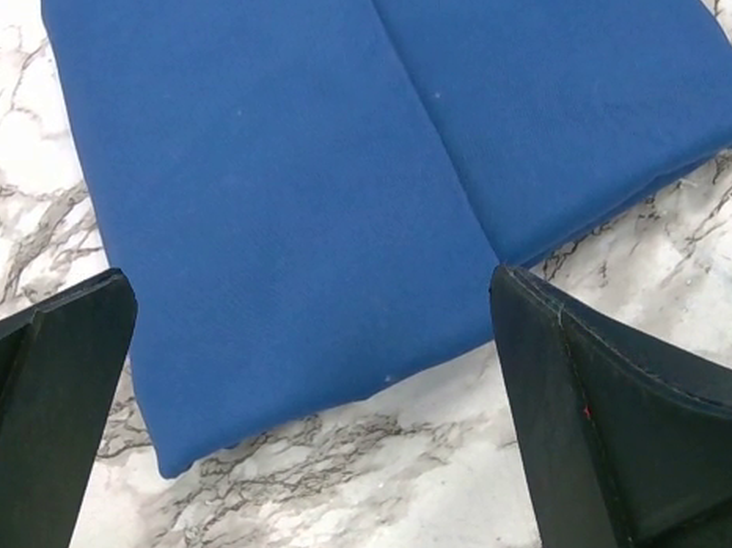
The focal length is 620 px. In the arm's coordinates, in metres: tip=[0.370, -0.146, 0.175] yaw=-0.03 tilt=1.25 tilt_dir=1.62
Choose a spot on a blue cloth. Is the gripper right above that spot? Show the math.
Blue cloth: pixel (374, 60)
Where the gripper would land: (375, 336)
Offset right in the image ≈ 0.005 m
Offset up in the image ≈ 0.115 m
Image right, in the arm's axes = (cos(yaw), sin(yaw)) = (cos(-0.03), sin(-0.03)) = (1.000, -0.030)
Image up, in the arm's axes = (-sin(yaw), cos(yaw)) = (0.030, 1.000)
Move = offset right × image right + offset up × image up = 0.005 × (1.000, -0.030) + 0.115 × (0.030, 1.000) = (0.008, 0.115) m
Target = tip + move = (0.370, -0.146) + (0.008, 0.115) = (0.378, -0.031) m
Distance to move = √(0.008² + 0.115²) = 0.115 m
Lined up (within 0.02 m)? 0.115 ≥ 0.02, so no
